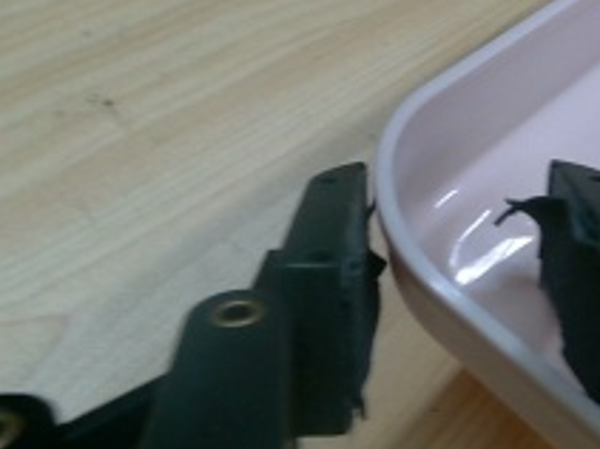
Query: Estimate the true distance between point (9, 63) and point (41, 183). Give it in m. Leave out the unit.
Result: 0.047
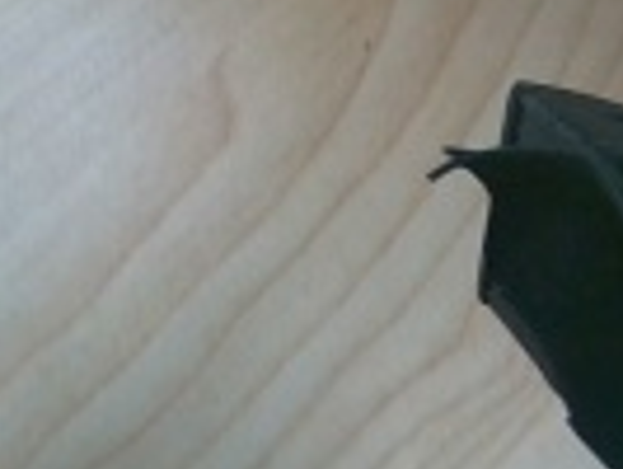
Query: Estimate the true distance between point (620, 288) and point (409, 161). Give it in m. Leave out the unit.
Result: 0.107
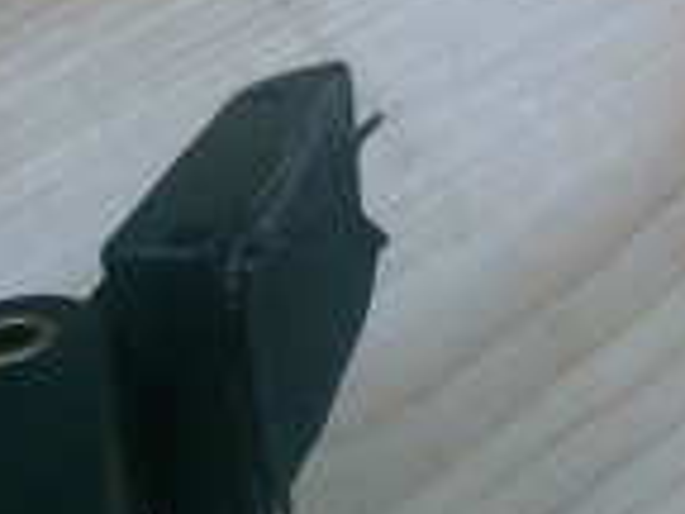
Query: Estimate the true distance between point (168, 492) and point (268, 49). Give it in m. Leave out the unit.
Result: 0.128
